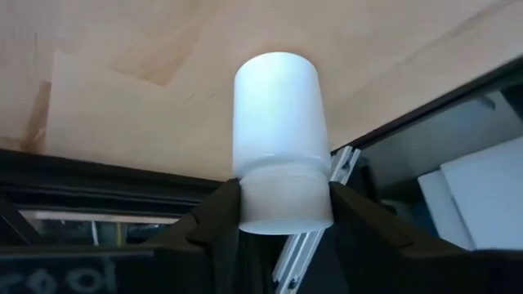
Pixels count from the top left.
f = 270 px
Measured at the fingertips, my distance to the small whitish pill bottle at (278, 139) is 1.1 inches.
